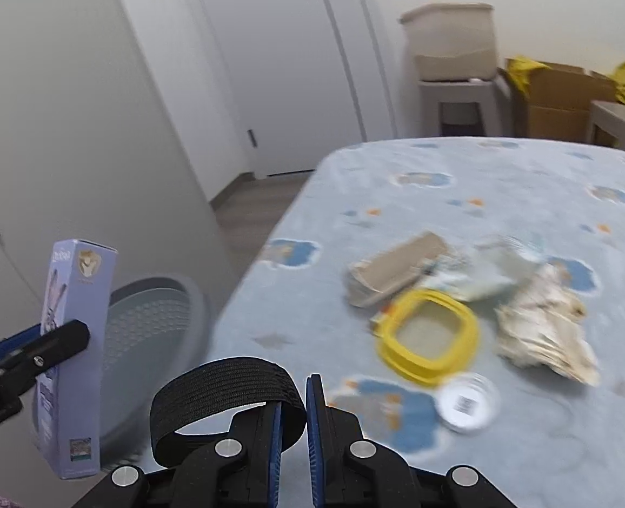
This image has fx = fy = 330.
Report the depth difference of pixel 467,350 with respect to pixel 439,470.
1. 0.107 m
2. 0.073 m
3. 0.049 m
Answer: 3
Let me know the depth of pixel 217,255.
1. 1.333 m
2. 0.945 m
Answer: 2
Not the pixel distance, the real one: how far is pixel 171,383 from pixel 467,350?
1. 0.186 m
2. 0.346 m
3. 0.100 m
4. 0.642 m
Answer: 1
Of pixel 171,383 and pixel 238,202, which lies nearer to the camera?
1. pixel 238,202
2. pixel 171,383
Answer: 2
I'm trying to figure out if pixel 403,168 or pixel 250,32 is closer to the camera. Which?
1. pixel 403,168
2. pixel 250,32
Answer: 1
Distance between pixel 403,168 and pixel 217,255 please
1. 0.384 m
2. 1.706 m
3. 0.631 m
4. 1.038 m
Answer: 3
